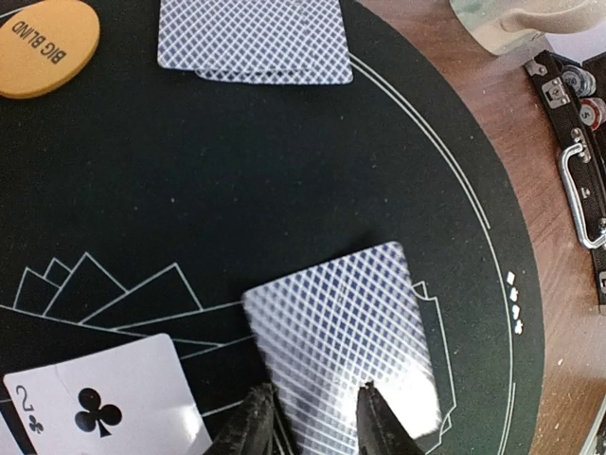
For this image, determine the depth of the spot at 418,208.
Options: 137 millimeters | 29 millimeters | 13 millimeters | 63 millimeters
137 millimeters

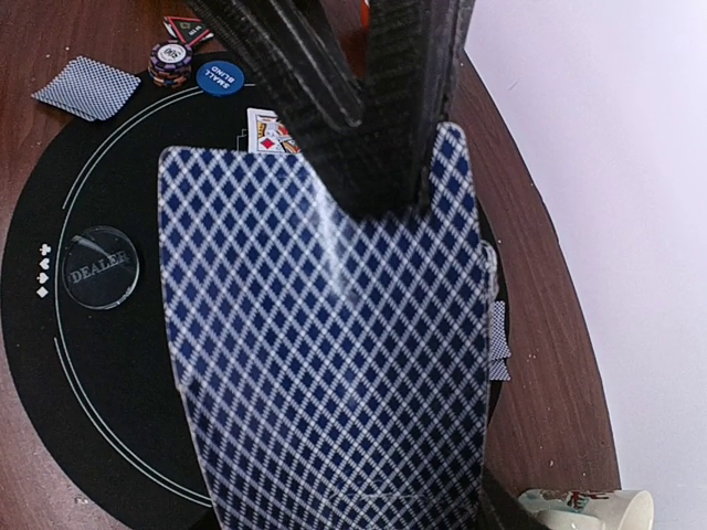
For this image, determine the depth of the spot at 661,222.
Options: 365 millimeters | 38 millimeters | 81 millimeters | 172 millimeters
365 millimeters

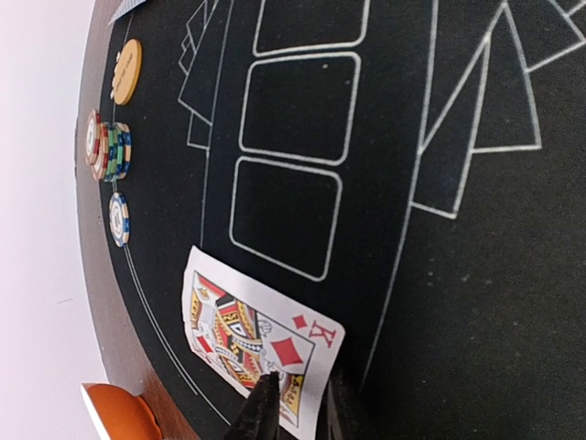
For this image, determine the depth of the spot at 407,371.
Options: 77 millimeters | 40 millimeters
77 millimeters

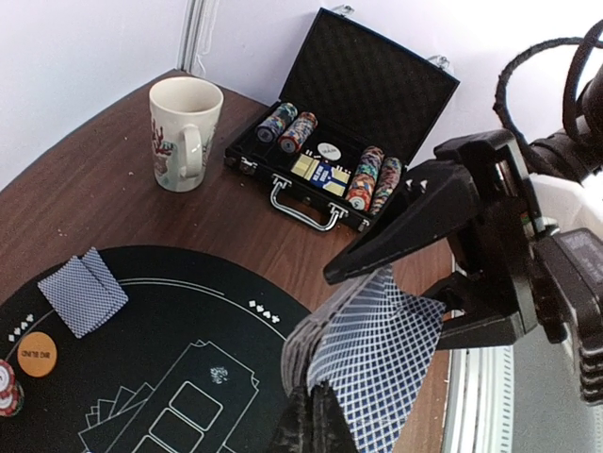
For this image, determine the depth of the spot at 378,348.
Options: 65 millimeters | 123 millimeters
123 millimeters

